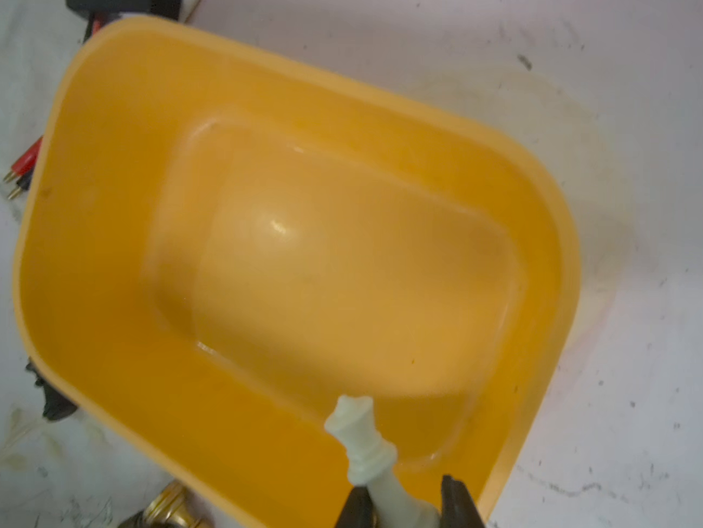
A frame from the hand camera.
> Which half of the photo should I crop off to remove the brass-gold pawn, left or right?
left
> On which side should I place a label so it stays clear of the brass-gold pawn, left or right?
right
